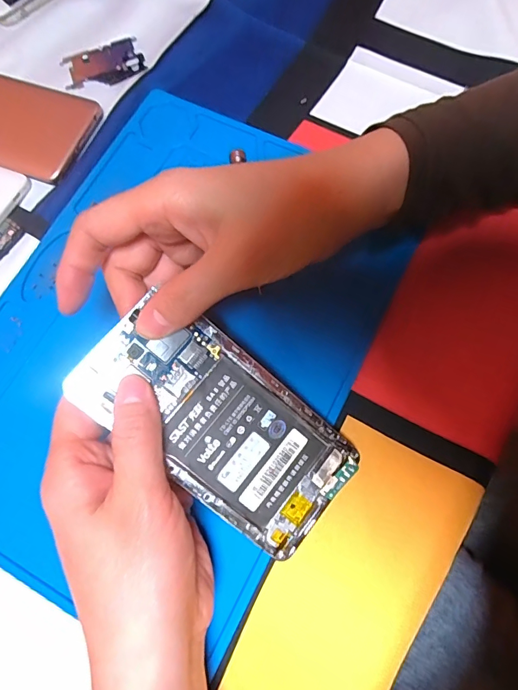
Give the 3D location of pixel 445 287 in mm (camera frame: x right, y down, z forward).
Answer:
(119, -37, 273)

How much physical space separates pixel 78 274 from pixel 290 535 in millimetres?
168

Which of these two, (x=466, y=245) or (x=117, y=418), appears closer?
(x=117, y=418)

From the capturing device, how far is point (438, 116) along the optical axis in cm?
20.4

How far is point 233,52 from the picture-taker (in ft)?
1.11

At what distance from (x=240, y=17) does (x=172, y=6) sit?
6.2cm

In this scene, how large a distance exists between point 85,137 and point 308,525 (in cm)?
30.6

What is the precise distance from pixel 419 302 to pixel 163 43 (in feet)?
0.95

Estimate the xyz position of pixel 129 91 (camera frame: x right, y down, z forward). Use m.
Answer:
(-0.100, -0.196, 0.329)

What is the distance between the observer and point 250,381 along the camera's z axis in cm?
22.0

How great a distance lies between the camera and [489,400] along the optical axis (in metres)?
0.25

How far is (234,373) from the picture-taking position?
8.61 inches

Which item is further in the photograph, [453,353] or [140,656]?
[453,353]

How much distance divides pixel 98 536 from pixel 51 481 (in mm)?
31

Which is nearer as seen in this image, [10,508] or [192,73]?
[10,508]

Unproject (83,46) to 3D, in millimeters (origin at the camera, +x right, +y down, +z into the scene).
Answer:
(-143, -243, 347)

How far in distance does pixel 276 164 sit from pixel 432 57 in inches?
10.12

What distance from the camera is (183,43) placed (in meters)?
0.34

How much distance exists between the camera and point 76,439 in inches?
7.46

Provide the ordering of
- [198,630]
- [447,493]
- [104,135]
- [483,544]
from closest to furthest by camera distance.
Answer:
[198,630] → [447,493] → [104,135] → [483,544]

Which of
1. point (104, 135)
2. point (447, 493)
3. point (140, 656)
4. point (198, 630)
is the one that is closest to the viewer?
point (140, 656)

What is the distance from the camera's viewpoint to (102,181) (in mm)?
303

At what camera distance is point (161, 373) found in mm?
207
